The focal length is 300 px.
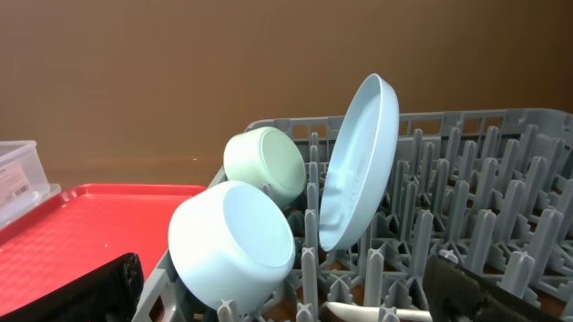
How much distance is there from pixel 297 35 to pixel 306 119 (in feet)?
0.543

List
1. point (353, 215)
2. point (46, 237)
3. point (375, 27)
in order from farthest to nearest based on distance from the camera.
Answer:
point (375, 27) > point (46, 237) > point (353, 215)

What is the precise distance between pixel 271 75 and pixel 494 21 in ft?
1.312

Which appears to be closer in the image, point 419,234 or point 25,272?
point 419,234

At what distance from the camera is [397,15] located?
518mm

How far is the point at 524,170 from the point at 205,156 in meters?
0.586

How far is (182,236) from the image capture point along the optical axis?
232 millimetres

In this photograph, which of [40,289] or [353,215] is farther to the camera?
[40,289]

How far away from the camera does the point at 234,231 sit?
231 millimetres

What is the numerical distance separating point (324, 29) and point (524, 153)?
39.0 centimetres

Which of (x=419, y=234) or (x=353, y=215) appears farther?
(x=419, y=234)

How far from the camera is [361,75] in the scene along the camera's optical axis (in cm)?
56.5

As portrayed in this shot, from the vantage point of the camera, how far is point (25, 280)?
1.153 ft

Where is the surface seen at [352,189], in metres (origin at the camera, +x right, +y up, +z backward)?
(0.079, -0.035, -0.359)

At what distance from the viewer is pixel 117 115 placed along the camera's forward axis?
649 millimetres

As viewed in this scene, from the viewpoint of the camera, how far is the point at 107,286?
0.247ft

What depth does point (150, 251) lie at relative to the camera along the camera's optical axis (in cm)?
38.0

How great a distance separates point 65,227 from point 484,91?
29.82 inches

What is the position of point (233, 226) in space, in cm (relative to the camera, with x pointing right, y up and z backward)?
(-4.2, -5.2, -23.3)

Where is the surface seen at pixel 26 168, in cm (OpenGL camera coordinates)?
(-44.6, -1.3, -49.7)

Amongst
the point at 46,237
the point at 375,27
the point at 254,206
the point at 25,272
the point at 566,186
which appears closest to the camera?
the point at 254,206

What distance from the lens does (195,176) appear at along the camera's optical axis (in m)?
0.574

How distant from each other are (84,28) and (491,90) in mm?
800
